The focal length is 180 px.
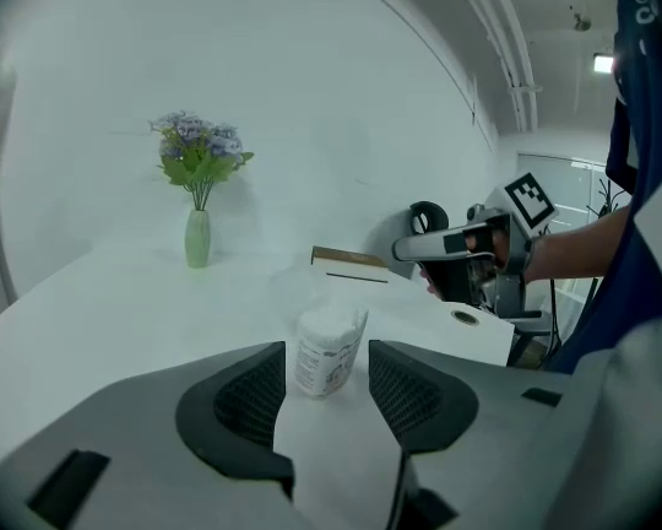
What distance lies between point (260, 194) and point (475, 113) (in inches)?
86.53

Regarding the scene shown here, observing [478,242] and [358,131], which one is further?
[358,131]

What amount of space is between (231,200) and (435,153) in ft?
3.909

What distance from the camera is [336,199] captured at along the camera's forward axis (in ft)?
2.198

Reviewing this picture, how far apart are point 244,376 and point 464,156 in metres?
1.885

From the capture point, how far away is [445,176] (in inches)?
43.04

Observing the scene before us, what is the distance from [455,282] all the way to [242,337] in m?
0.278

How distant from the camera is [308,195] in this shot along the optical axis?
1.978ft

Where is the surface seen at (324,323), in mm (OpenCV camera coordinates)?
(-5, 45, 139)

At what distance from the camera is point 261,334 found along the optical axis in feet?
0.748

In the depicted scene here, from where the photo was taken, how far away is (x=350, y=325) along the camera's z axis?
0.469 feet

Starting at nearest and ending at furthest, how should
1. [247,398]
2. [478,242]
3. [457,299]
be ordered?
1. [247,398]
2. [478,242]
3. [457,299]

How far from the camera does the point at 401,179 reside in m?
0.844

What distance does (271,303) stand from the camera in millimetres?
307

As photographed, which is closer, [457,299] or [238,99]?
[457,299]

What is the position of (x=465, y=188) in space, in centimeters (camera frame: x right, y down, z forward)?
(119.1, -66.7, 134.2)

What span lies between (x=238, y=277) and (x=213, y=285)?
0.062 metres

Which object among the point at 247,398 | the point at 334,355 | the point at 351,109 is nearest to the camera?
the point at 247,398

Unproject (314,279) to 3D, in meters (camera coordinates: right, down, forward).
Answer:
(-0.041, 0.035, 0.458)

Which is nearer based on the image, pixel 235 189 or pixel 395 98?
pixel 235 189

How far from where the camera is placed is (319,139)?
55.8cm

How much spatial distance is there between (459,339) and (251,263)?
503 millimetres

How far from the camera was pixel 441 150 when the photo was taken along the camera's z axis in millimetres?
995
